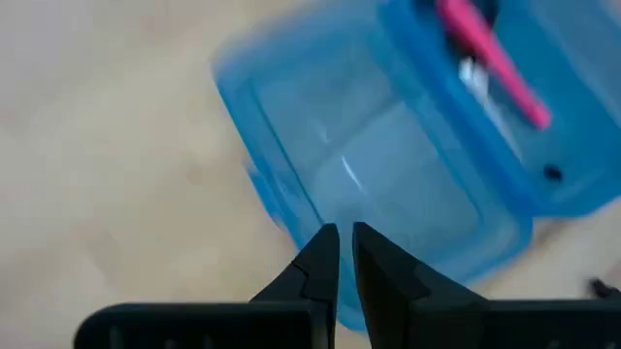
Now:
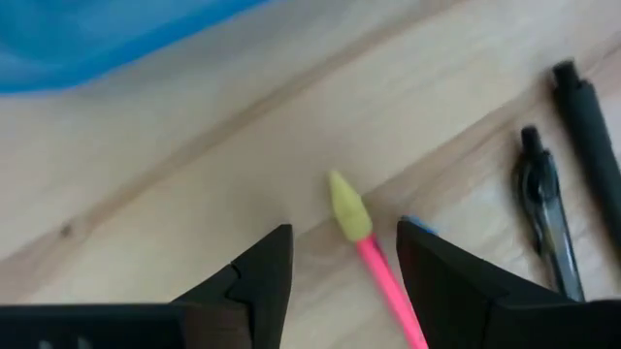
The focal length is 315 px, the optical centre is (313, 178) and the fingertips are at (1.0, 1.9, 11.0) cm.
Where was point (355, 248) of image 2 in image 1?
out of view
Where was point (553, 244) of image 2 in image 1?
out of view
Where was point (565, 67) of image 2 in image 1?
[597, 282]
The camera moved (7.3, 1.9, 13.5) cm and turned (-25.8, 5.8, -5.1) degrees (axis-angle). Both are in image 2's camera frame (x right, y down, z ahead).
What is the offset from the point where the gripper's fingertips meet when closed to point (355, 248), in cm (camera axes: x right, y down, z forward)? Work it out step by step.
In image 1: out of view, so can't triangulate
Estimated depth: about 10.9 cm
Right of the camera = (x - centre x) * depth / focal length = (355 - 313) * 10.9 / 315 = 1.5 cm
Down from the camera = (y - centre y) * depth / focal length = (248 - 178) * 10.9 / 315 = 2.4 cm
Offset = (right, down, depth) - fingertips = (1.5, 2.4, 10.9) - (1.0, 1.9, 11.0) = (0.5, 0.5, -0.1) cm
Is that point where the fingertips would close? yes
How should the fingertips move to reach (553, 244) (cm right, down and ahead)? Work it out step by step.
In image 1: out of view, so can't triangulate
Estimated depth: about 11.3 cm
Right of the camera = (x - centre x) * depth / focal length = (553 - 313) * 11.3 / 315 = 8.6 cm
Down from the camera = (y - centre y) * depth / focal length = (244 - 178) * 11.3 / 315 = 2.4 cm
Offset = (right, down, depth) - fingertips = (8.6, 2.4, 11.3) - (1.0, 1.9, 11.0) = (7.6, 0.5, 0.3) cm
Is that point where the fingertips would close? no
